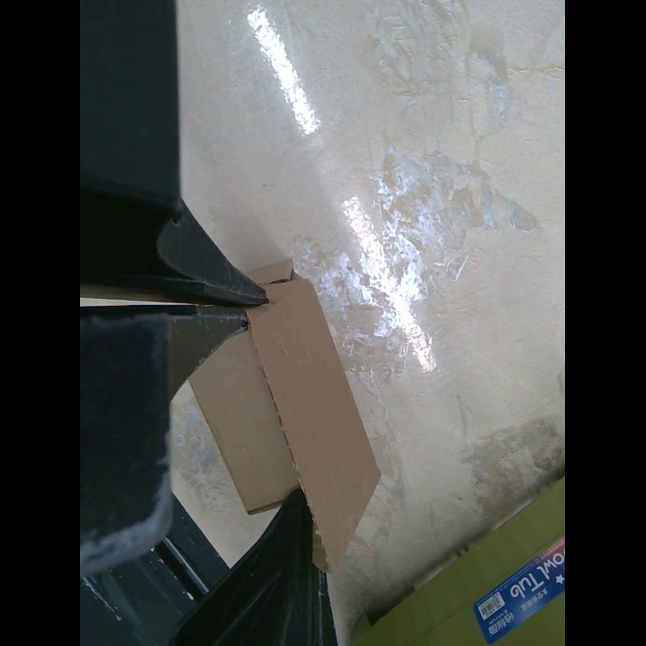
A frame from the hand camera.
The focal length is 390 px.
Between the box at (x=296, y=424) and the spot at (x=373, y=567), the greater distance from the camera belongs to the spot at (x=373, y=567).
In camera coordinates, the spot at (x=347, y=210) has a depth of 265 millimeters.
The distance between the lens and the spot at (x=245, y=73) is 243 millimeters.
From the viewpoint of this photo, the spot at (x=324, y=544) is 151 millimeters away.
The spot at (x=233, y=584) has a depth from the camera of 177 millimeters.
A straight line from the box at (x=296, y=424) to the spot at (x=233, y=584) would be 90 millimeters long.
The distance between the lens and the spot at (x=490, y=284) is 280 millimeters.
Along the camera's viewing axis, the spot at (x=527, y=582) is 250 millimeters out.
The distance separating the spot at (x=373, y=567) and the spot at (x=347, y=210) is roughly 296 millimeters.
